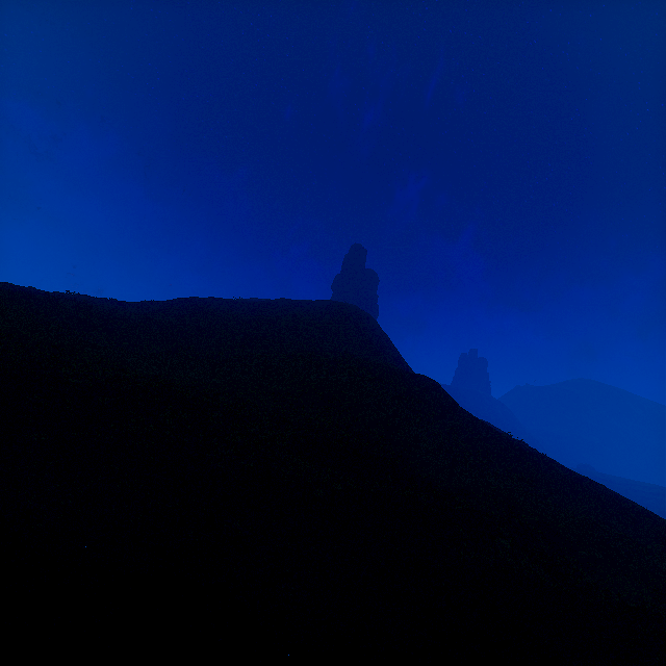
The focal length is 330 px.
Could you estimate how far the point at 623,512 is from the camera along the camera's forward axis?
74.5 ft

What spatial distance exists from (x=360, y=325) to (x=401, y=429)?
2327 cm

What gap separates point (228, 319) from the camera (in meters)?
35.3

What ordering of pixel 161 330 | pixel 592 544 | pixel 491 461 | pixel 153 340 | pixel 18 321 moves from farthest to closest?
1. pixel 161 330
2. pixel 153 340
3. pixel 491 461
4. pixel 18 321
5. pixel 592 544

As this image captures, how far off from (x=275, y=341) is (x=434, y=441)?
1603 cm

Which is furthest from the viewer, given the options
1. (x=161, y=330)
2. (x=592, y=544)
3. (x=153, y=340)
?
(x=161, y=330)

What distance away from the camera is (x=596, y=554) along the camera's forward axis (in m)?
16.7

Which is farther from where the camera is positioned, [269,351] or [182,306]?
[182,306]

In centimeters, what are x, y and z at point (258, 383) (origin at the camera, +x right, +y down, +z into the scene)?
(-489, 332, 2188)

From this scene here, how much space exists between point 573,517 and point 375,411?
12.7m

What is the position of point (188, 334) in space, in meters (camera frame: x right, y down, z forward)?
(-12.49, 0.14, 28.86)

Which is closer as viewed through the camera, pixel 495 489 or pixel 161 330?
pixel 495 489

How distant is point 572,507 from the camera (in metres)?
20.7

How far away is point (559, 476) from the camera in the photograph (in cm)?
2575

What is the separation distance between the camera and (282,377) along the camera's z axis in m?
23.1

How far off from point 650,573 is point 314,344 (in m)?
27.7

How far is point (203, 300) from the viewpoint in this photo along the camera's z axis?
4062 cm

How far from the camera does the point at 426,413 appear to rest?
25969mm

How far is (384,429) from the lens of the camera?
2109 cm

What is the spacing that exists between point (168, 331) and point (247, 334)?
6690 millimetres

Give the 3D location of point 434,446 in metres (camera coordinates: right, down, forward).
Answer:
(7.39, 8.30, 24.25)

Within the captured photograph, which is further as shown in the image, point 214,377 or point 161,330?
point 161,330

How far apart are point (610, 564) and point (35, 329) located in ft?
105
